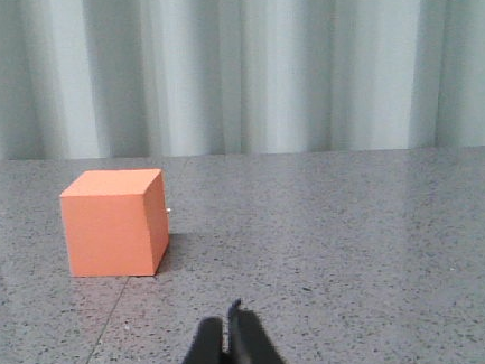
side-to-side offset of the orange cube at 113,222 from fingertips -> 3.1 in to the left
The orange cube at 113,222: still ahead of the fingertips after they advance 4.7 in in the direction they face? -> yes
